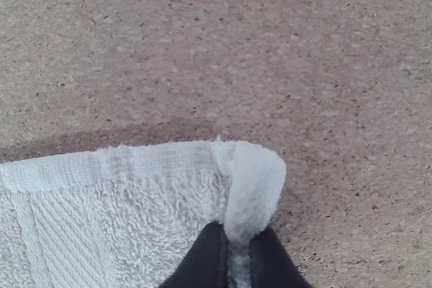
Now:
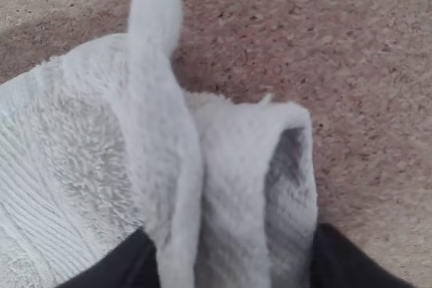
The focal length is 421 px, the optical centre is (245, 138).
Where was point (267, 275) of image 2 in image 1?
out of view
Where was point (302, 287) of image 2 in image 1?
out of view
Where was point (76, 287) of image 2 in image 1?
on the gripper
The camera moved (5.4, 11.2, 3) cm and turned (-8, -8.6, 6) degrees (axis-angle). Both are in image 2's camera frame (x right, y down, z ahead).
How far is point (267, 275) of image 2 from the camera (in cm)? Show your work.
In image 1: out of view, so can't triangulate
Depth by eye: about 8.7 cm
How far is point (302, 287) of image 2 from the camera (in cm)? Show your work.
In image 1: out of view, so can't triangulate
Depth by eye: about 9.3 cm
